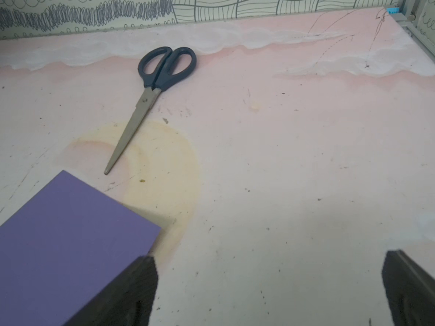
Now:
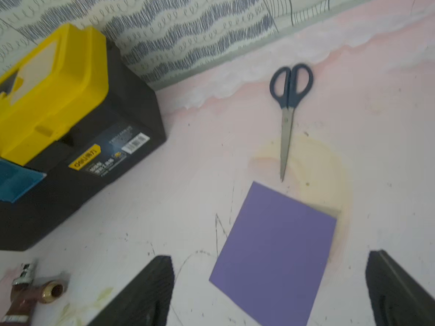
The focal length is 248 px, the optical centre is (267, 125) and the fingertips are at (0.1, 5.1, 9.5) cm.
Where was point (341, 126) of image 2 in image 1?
[210, 118]
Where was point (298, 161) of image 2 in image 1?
[141, 151]
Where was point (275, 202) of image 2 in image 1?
[82, 201]
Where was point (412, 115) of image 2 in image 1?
[289, 119]
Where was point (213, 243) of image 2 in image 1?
out of view
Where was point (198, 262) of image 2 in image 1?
out of view
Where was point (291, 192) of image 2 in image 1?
[114, 189]
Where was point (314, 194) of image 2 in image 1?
[146, 195]
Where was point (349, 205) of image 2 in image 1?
[190, 213]
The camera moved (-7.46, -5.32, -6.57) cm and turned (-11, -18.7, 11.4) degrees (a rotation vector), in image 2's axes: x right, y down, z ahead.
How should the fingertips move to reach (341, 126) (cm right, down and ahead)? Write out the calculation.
Match in image 1: (210, 118)
Lens distortion: small
Corrected for the turn = (210, 118) rotated by (11, 18.7, -11.4) degrees = (286, 74)
Disparity in x = 286 - 341 = -55 px
Pixels from centre = 286 - 267 = 19 px
Depth = (focal length * move right - pixels from centre * move ahead) / disparity = (248 * (-7.46) - 19 * (-6.57)) / (-55) = (-1850.08 - (-124.83)) / (-55) = -1725.25 / (-55) = 31.4 cm
Right of the camera = (x - centre x) * depth / focal length = (341 - 267) * 31.4 / 248 = 9.4 cm
Down from the camera = (y - centre y) * depth / focal length = (126 - 125) * 31.4 / 248 = 0.1 cm
Offset = (right, down, depth) - fingertips = (9.4, 0.1, 31.4) - (0.1, 5.1, 9.5) = (9.3, -5.0, 21.9) cm
If I closed now, would that point be between the fingertips? no
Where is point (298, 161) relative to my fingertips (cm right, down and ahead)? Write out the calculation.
Match in image 1: (141, 151)
Lens distortion: small
Corrected for the turn = (141, 151) rotated by (11, 18.7, -11.4) degrees = (234, 117)
Disparity in x = 234 - 298 = -64 px
Pixels from centre = 234 - 267 = -33 px
Depth = (focal length * move right - pixels from centre * move ahead) / disparity = (248 * (-7.46) - (-33) * (-6.57)) / (-64) = (-1850.08 - 216.81) / (-64) = -2066.89 / (-64) = 32.3 cm
Right of the camera ~ 4.1 cm
Down from the camera ~ 4.4 cm
Offset = (right, down, depth) - fingertips = (4.1, 4.4, 32.3) - (0.1, 5.1, 9.5) = (4.0, -0.7, 22.8) cm
If I closed now, would that point be between the fingertips? no
